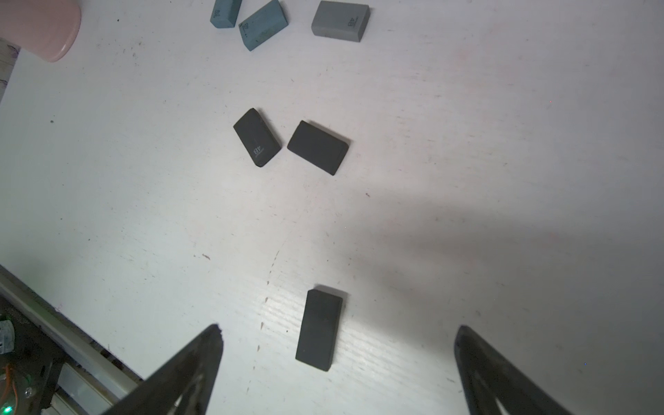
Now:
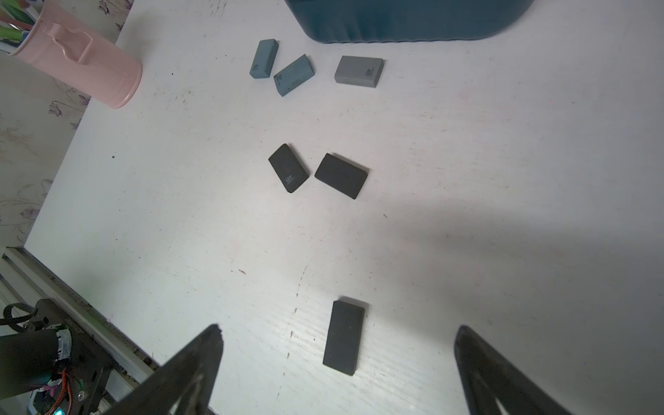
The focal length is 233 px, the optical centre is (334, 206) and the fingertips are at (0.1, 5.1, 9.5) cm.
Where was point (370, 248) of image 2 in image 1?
[349, 231]
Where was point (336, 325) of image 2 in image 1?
[311, 317]
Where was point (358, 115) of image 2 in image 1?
[339, 75]
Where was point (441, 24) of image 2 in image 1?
out of view
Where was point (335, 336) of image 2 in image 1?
[309, 329]
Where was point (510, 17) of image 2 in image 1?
out of view
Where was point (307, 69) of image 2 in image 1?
[279, 17]
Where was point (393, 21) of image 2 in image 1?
out of view
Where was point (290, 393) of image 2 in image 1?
[260, 388]
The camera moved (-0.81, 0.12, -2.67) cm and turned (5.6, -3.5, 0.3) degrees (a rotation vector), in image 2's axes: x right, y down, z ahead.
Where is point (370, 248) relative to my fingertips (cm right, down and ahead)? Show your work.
Match in image 1: (349, 231)
Lens distortion: small
Corrected for the turn = (349, 231) rotated by (-5.6, 3.5, -0.3) degrees = (364, 254)
Disparity in x = 364 - 370 = -6 px, too small to triangulate
Depth: about 19.6 cm
Right of the camera: about 3.0 cm
Down from the camera: about 3.3 cm
From the fingertips = (right, down, depth) - fingertips = (3.0, 3.3, 19.6) - (0.1, 5.1, 9.5) = (2.9, -1.8, 10.1) cm
Is that point where the fingertips would close? no
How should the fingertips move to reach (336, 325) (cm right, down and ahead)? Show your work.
Match in image 1: (311, 317)
Lens distortion: small
Corrected for the turn = (311, 317) rotated by (-5.6, 3.5, -0.3) degrees = (325, 346)
Disparity in y = 346 - 325 = 21 px
Pixels from centre = 346 - 206 = 140 px
Depth = (focal length * move down - pixels from centre * move ahead) / disparity = (233 * 0.12 - 140 * (-2.67)) / 21 = (27.96 - (-373.8)) / 21 = 401.76 / 21 = 19.1 cm
Right of the camera: about 0.2 cm
Down from the camera: about 9.1 cm
From the fingertips = (right, down, depth) - fingertips = (0.2, 9.1, 19.1) - (0.1, 5.1, 9.5) = (0.1, 4.0, 9.6) cm
Is that point where the fingertips would close? no
